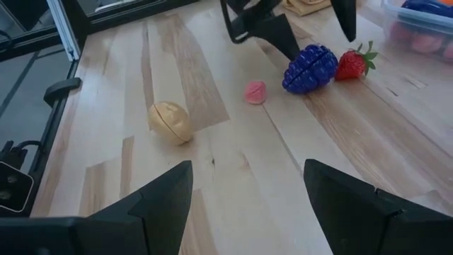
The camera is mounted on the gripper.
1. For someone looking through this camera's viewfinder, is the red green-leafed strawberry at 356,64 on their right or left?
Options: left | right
right
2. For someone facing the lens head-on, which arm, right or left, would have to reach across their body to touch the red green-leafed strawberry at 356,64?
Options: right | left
right
